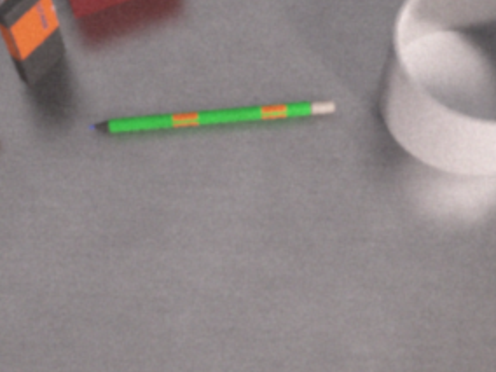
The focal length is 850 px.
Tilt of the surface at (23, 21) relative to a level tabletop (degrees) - 90 deg
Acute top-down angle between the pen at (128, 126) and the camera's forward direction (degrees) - 82 deg
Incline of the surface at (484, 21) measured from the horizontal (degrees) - 90 deg
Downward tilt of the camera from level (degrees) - 65 deg
